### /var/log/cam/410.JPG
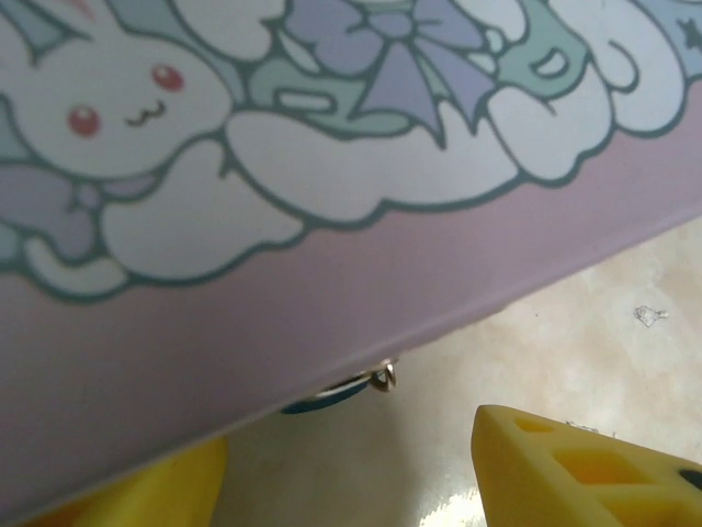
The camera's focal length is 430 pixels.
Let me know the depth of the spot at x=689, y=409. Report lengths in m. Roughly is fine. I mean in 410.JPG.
0.14
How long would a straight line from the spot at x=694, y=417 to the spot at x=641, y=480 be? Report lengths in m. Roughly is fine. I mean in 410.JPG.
0.11
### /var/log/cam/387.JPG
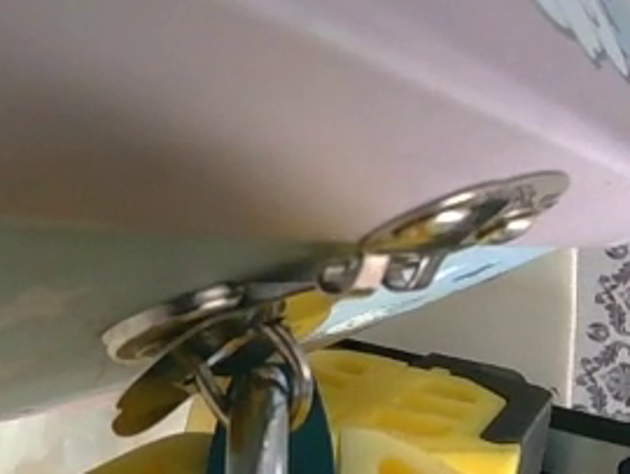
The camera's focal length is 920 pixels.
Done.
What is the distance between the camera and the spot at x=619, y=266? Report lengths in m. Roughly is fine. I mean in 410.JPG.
0.15
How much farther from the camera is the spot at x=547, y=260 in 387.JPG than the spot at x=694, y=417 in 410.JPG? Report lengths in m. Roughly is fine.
0.06
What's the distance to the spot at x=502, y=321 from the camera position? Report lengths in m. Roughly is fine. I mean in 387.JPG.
0.20
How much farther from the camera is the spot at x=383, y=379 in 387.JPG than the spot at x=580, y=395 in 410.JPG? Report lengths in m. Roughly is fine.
0.03
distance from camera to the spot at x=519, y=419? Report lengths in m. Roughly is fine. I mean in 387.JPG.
0.15
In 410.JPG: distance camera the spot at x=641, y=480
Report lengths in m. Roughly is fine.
0.06
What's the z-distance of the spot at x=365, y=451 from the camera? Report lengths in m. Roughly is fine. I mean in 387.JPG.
0.09
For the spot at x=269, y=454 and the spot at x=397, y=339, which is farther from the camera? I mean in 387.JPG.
spot at x=397, y=339
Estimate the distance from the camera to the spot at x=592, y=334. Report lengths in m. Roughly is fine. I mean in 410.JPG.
0.14
